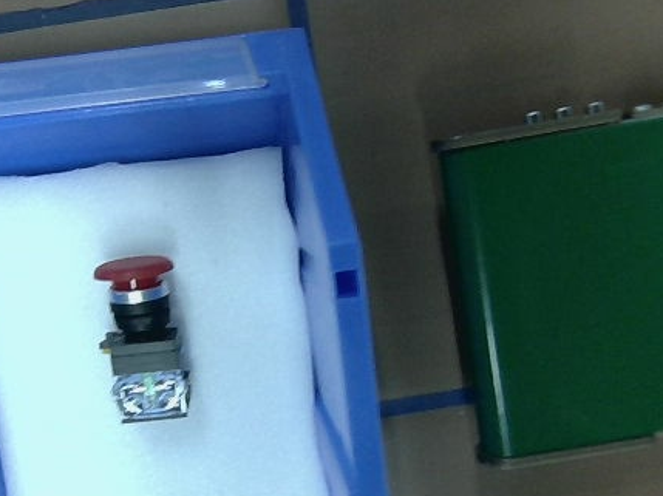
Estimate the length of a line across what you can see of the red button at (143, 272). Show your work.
True size: about 3.4 cm
Edge pixels: (96, 278), (170, 269)
Size in pixels = sqrt((170 - 96)^2 + (278 - 269)^2) = 75 px
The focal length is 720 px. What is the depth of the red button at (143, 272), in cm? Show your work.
Distance from the camera = focal length * true size / size in pixels = 720 * 3.4 / 75 = 32.6 cm
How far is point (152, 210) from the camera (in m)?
0.361
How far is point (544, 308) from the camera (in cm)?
33.3
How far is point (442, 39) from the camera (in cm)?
37.6
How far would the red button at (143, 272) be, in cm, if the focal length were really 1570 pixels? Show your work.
Distance from the camera = focal length * true size / size in pixels = 1570 * 3.4 / 75 = 71.2 cm
